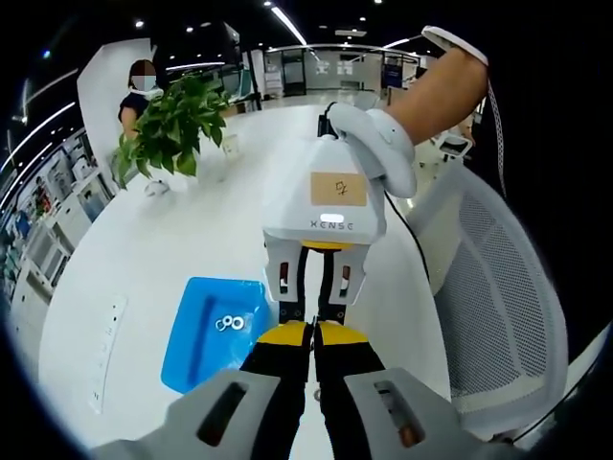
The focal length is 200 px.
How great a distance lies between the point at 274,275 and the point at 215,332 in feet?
0.594

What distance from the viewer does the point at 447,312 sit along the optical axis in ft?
0.898

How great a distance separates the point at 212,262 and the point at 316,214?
32.5 cm

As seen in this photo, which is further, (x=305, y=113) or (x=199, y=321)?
(x=305, y=113)

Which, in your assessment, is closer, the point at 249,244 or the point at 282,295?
the point at 282,295

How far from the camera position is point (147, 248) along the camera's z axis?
378 millimetres

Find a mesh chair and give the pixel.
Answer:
(489, 287)

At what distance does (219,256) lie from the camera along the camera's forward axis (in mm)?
355

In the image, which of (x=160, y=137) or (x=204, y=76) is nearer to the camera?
(x=160, y=137)

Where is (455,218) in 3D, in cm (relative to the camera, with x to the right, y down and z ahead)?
(26.0, -2.5, 29.7)

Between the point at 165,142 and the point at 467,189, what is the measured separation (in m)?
0.674

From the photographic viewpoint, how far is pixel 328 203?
88 millimetres

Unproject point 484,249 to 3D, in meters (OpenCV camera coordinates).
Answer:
(0.275, 0.028, 0.233)

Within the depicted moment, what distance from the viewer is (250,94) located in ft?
4.394

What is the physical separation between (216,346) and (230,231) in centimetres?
23.9

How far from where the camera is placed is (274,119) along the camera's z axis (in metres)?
1.103

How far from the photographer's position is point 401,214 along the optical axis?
407mm

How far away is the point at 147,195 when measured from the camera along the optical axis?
570mm
